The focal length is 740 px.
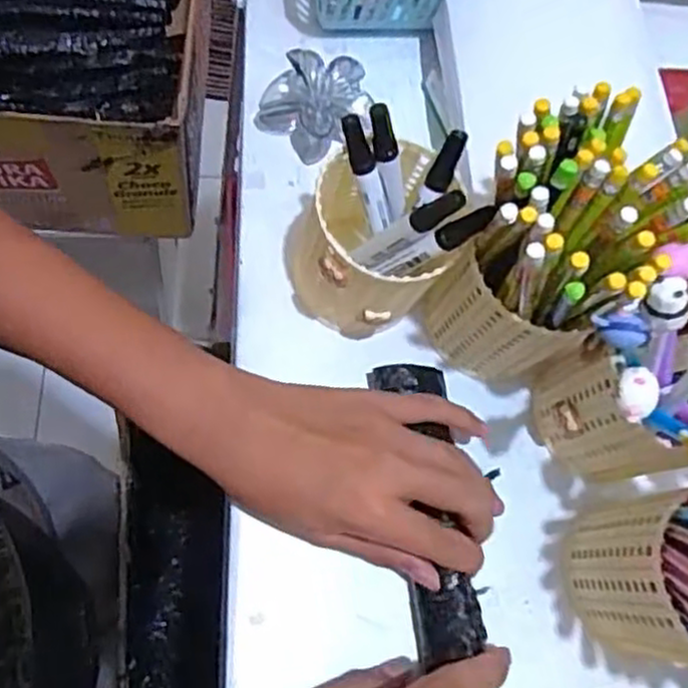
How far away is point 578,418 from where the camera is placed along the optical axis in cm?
42.9

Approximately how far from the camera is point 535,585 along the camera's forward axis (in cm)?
45.2

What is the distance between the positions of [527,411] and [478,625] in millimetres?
131

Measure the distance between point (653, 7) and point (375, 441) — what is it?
15.02 inches

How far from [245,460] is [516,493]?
6.65 inches

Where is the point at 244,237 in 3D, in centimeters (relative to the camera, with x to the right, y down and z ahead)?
(-6.6, -7.1, 47.8)

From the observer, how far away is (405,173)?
424 millimetres

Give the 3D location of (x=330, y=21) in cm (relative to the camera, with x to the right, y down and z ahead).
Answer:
(-1.0, -23.5, 52.5)

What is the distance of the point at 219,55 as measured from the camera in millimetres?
1686

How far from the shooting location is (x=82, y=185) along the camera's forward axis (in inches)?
28.98

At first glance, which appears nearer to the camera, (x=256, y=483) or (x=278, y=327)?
(x=256, y=483)

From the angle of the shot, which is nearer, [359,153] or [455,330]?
[359,153]

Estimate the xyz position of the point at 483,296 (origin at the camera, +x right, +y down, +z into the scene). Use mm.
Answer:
(71, -26, 400)

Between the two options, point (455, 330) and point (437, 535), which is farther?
point (455, 330)

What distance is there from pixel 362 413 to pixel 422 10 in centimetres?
30.1

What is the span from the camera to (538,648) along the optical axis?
44.3cm

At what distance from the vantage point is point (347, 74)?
19.38 inches

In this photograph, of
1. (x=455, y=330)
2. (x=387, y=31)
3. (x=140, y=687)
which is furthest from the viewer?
(x=140, y=687)

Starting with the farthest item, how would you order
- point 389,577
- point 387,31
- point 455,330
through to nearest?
point 389,577, point 387,31, point 455,330

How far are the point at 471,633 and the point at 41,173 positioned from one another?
1.880ft

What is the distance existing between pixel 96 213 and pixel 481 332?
52.9 cm

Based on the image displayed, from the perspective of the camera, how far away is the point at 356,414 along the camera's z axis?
1.329ft

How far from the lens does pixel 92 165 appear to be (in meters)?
0.700
